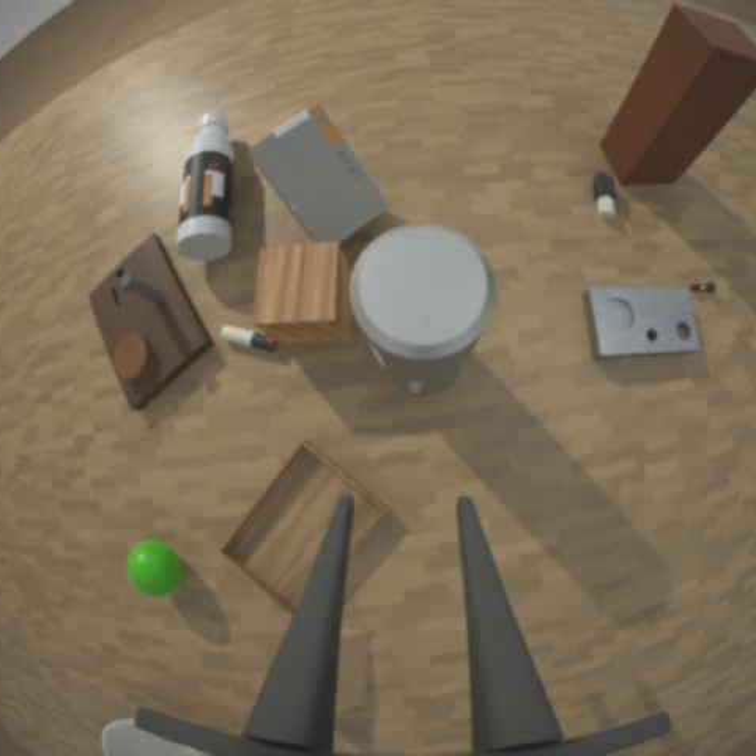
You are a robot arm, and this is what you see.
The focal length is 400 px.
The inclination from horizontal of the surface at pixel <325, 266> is 0 deg.
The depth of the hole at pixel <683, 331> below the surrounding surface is 0.8 cm.
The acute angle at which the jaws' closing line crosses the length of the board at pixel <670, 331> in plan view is 4 deg.
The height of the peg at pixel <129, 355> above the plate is 1.0 cm.
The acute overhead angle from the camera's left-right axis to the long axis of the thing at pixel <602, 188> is 83 deg.
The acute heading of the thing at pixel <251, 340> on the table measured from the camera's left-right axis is 16 deg.
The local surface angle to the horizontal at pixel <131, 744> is 52 deg.
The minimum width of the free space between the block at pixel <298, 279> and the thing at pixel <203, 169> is 4.9 cm.
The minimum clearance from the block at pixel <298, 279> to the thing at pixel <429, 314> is 2.5 cm.
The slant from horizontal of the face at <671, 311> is 0 deg.
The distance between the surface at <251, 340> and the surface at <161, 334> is 8.0 cm.
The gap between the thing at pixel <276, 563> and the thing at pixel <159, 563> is 3.7 cm.
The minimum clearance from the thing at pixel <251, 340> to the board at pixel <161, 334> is 0.9 cm.
